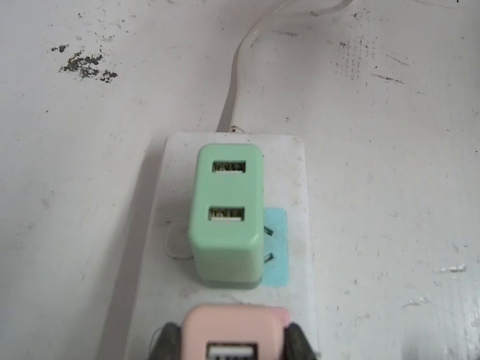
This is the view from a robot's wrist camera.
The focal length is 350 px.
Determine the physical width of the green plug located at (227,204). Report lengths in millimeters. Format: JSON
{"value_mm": 25}
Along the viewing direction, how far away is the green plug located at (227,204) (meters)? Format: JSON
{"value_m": 0.123}
